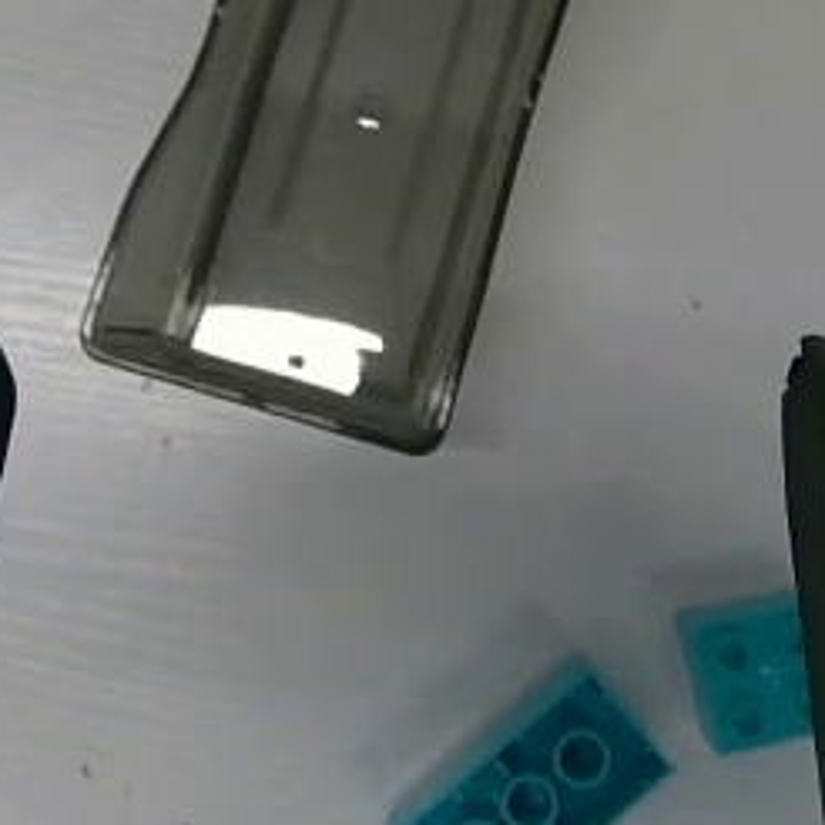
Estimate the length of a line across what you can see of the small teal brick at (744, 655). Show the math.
Physical span ≈ 3.5 cm
Edges: (734, 600), (763, 748)
Span in the image = √((763 - 734)² + (748 - 600)²) = 151 px
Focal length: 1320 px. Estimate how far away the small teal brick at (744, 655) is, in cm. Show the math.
Distance = focal length × physical span / span in the image = 1320 × 3.5 / 151 = 30.6 cm
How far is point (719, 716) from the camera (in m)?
0.314
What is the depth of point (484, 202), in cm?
33.8
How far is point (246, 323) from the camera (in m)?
0.340
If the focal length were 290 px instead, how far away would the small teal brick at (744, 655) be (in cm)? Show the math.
Distance = focal length × physical span / span in the image = 290 × 3.5 / 151 = 6.7 cm
